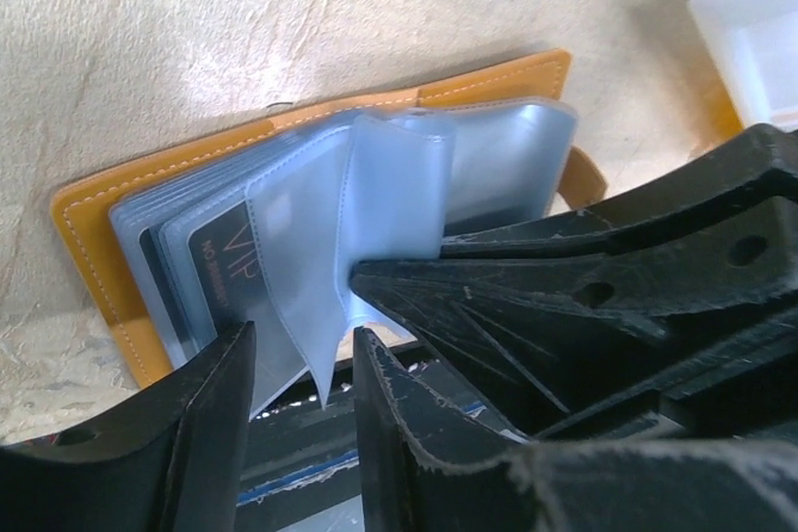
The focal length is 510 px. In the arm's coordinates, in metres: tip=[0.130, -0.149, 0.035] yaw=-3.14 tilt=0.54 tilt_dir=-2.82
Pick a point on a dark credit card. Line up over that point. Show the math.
Dark credit card: pixel (222, 242)
Going straight down, the gripper lands at: (286, 311)
Gap right in the picture ≈ -0.016 m
Gap up in the picture ≈ 0.031 m
Picture right, in the arm's axes = (cos(yaw), sin(yaw)) = (cos(-3.14), sin(-3.14)) = (-1.000, -0.002)
Picture up, in the arm's axes = (-sin(yaw), cos(yaw)) = (0.002, -1.000)
Move = gap right × picture right + gap up × picture up = -0.016 × (-1.000, -0.002) + 0.031 × (0.002, -1.000) = (0.016, -0.031) m
New position = tip + move = (0.130, -0.149) + (0.016, -0.031) = (0.146, -0.180) m
Distance to move = √(0.016² + (-0.031)²) = 0.035 m
Lined up to begin with (within 0.02 m)? 0.035 ≥ 0.02, so no
